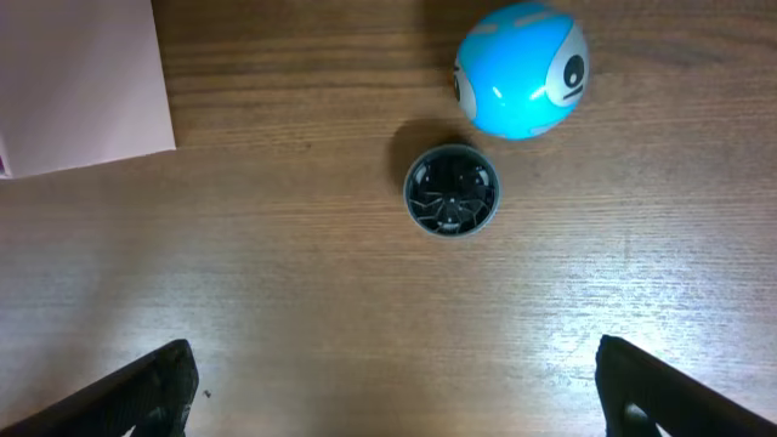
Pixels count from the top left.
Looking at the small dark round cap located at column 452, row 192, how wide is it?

Around 50 millimeters

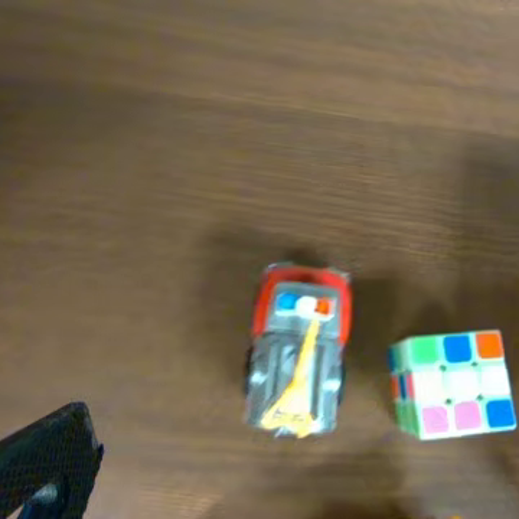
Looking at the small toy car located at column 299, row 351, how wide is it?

Around 52 millimeters

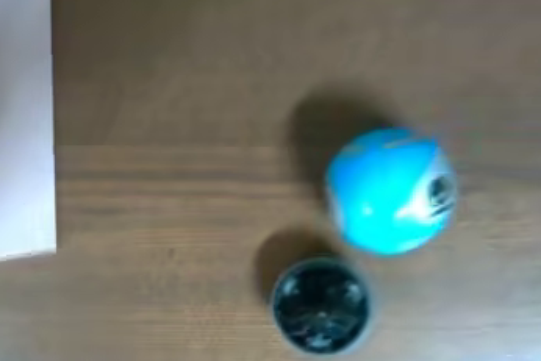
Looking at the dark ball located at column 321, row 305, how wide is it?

Around 50 millimeters

